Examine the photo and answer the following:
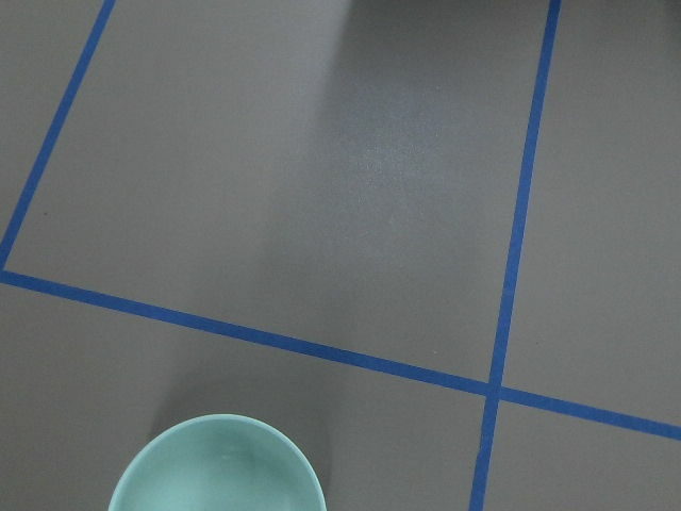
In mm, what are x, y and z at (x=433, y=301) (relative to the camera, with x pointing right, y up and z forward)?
(74, -38, 392)

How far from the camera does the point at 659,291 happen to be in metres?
0.40

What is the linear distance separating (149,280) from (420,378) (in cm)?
22.6

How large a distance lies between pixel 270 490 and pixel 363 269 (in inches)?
6.95

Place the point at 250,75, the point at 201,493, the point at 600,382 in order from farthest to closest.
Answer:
the point at 250,75 > the point at 600,382 > the point at 201,493

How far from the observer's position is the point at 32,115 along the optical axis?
1.360 ft

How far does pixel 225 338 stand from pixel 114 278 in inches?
3.95

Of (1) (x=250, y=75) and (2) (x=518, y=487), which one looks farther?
(1) (x=250, y=75)

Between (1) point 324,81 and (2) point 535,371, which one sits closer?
(2) point 535,371

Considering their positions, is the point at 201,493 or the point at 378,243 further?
the point at 378,243

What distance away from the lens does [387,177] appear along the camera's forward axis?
16.32 inches

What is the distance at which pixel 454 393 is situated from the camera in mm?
376

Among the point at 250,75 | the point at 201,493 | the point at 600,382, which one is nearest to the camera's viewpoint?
the point at 201,493

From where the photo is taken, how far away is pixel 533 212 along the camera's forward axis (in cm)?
41.2

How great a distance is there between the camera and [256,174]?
41.1 centimetres

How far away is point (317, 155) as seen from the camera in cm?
41.7

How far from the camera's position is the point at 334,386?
0.37m

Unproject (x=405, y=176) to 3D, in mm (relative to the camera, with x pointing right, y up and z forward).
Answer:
(55, 66, 415)

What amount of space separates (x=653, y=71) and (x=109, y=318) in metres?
0.52

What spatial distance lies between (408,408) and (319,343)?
8.3 cm

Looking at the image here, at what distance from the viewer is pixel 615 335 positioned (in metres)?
0.39

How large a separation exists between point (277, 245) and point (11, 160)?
0.763ft

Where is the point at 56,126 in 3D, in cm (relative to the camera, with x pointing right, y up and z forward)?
(-24.0, 10.8, 41.4)
